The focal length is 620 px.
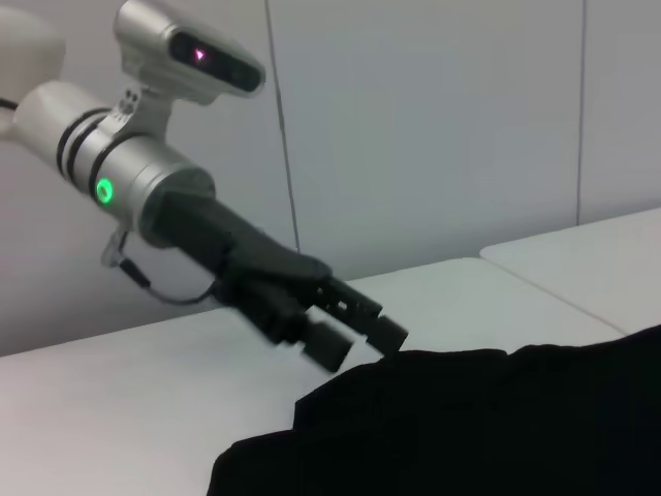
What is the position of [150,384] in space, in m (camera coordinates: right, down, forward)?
(-0.164, 0.119, 0.552)

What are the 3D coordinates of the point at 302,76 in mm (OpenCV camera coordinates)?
(-40, -201, 731)

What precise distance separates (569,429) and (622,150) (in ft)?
1.875

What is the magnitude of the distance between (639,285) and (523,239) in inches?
7.54

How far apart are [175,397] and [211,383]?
0.105 ft

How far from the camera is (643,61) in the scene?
831 millimetres

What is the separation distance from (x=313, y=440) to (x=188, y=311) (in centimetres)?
38.6

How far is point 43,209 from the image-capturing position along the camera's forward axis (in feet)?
2.300

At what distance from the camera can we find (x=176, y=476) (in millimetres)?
426

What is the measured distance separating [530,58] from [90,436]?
65.3 centimetres

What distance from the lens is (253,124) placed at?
0.735m

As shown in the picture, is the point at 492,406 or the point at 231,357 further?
the point at 231,357

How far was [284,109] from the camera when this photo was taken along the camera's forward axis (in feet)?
2.423

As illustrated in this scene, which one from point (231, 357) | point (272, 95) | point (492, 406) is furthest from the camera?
point (272, 95)

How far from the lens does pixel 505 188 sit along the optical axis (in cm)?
84.2

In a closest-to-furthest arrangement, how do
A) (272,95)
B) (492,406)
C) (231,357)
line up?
(492,406) < (231,357) < (272,95)

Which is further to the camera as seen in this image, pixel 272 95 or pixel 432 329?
pixel 272 95

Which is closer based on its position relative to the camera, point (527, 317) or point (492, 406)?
point (492, 406)

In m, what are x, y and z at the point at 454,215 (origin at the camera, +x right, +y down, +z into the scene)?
(0.158, -0.046, 0.837)

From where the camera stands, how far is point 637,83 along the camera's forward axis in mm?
839

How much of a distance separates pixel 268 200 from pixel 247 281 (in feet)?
1.294

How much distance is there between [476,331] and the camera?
0.587 m

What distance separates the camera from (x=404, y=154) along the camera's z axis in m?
0.791
